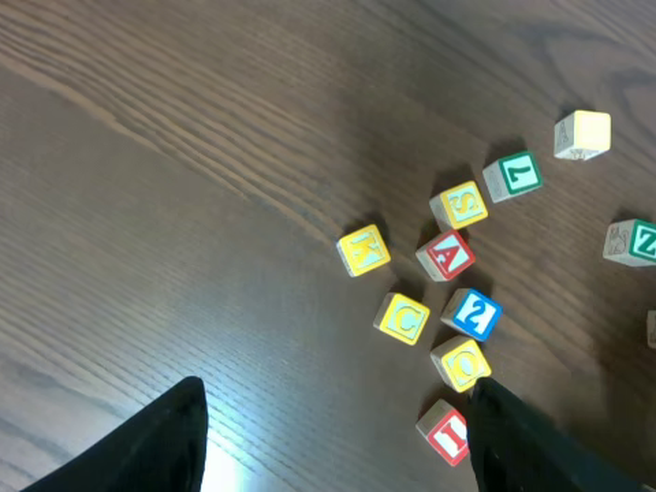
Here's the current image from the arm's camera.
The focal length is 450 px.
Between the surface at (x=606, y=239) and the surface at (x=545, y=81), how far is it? 14.7 cm
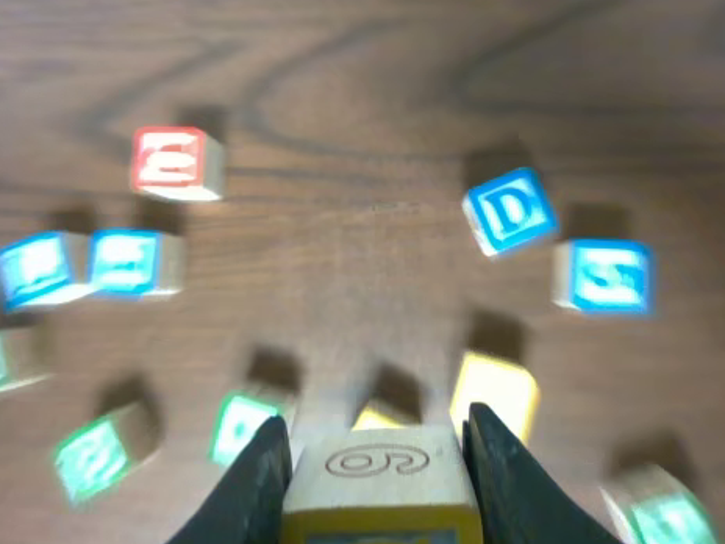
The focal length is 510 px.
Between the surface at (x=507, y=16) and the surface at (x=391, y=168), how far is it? 9.9 cm
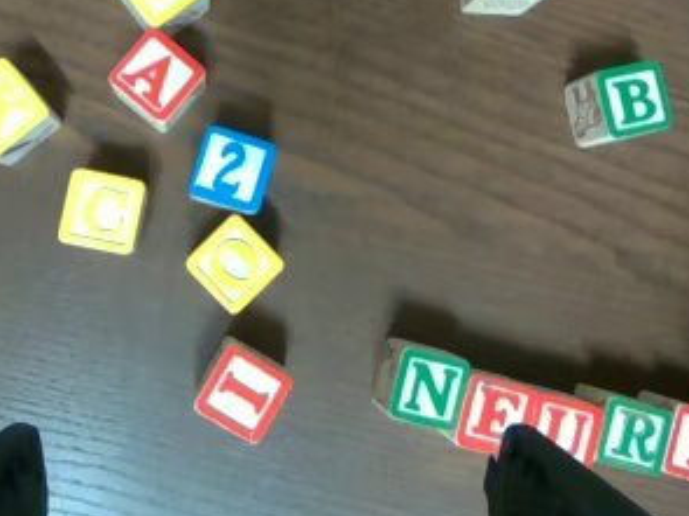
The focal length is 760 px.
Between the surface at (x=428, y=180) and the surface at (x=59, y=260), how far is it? 16.8 cm
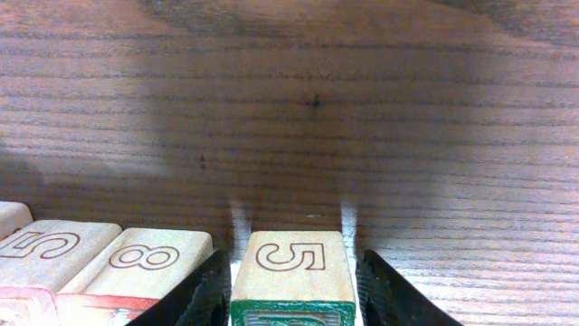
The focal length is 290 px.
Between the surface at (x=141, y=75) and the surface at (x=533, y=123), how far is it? 11.2 cm
